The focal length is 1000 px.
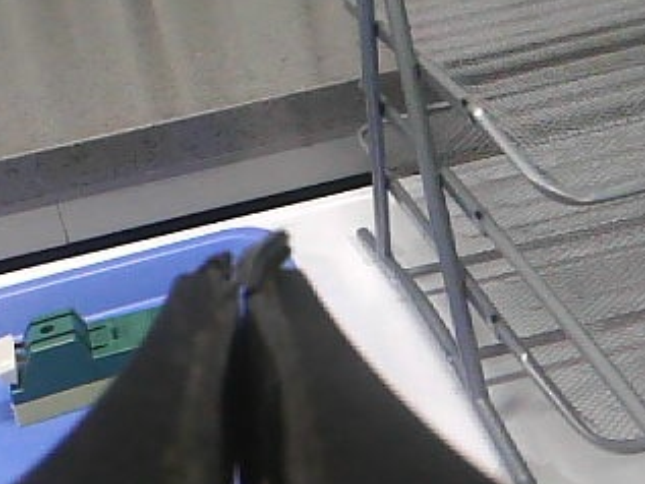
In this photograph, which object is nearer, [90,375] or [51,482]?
[51,482]

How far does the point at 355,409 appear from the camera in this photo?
8.7 centimetres

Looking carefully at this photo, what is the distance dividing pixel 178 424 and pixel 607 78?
49.6 cm

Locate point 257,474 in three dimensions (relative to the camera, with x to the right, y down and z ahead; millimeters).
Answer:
(-6, 22, 101)

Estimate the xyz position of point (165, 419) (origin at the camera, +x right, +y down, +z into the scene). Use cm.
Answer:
(-1.3, 1.5, 8.5)

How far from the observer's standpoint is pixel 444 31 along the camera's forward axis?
0.644m

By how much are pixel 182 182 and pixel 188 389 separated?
27.39 inches

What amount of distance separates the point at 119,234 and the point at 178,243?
3.90 inches

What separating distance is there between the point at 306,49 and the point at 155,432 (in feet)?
2.604

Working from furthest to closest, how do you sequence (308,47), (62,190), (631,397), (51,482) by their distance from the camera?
(308,47) → (62,190) → (631,397) → (51,482)

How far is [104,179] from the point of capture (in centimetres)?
75.9

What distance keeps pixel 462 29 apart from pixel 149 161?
0.871 feet

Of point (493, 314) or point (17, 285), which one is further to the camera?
point (17, 285)

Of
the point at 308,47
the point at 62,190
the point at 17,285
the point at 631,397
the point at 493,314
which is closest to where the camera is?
the point at 631,397

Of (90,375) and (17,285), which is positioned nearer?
(90,375)

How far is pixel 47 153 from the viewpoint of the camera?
0.736 m

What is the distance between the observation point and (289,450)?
0.083 meters

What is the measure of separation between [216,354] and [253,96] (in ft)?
2.233

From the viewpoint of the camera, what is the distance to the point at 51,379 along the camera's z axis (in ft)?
1.947

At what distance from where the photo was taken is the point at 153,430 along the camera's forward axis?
0.083 meters

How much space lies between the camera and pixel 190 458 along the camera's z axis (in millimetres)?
80

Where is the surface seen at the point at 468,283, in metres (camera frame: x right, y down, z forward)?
(0.075, 0.021, 0.534)

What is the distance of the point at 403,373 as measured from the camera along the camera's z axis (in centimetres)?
60.3
